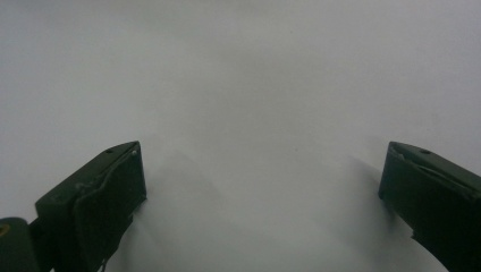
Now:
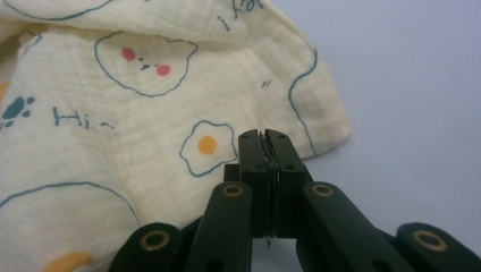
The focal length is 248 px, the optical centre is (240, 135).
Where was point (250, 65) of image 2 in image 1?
out of view
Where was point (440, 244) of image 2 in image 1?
on the gripper
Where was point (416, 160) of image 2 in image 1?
out of view
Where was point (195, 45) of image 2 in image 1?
out of view
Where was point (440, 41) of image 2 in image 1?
out of view
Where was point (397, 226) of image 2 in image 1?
out of view
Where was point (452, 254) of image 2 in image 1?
on the gripper
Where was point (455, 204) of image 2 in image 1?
out of view
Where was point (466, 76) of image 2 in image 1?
out of view
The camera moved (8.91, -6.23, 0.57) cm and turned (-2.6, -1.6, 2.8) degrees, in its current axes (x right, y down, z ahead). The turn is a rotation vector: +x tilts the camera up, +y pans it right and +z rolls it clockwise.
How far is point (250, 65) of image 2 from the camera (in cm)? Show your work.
In image 1: out of view, so can't triangulate
Depth ≈ 13.1 cm
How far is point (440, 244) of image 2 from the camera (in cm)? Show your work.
In image 1: it moves with the camera, so can't triangulate
Depth ≈ 5.4 cm
